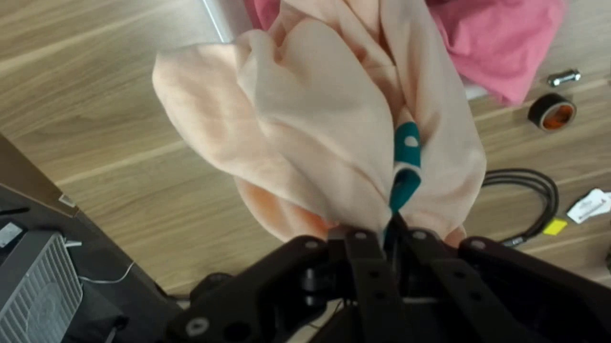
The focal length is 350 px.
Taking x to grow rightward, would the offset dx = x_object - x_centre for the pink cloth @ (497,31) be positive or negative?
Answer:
positive
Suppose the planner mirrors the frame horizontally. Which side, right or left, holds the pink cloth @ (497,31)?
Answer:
left
